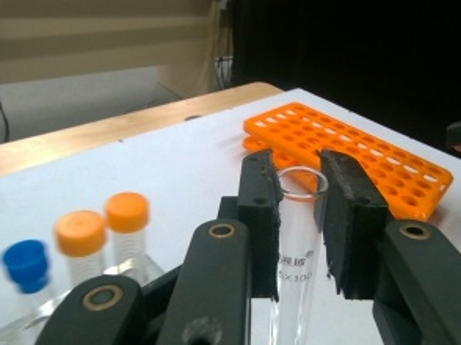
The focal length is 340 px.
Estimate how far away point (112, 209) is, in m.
0.165
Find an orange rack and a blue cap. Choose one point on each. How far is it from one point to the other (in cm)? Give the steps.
Orange rack: at (295, 130), depth: about 44.1 cm
Blue cap: at (25, 257), depth: about 14.0 cm
Gap across the image: about 16.8 cm
Depth gap = 44.1 - 14.0 = 30.1 cm
Straight-line distance = sqrt(gap across the image^2 + depth gap^2) = sqrt(16.8^2 + 30.1^2) = 34.5 cm
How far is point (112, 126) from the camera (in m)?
0.517
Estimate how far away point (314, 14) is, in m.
1.315
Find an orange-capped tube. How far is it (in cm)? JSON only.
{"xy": [80, 232], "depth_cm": 14.9}
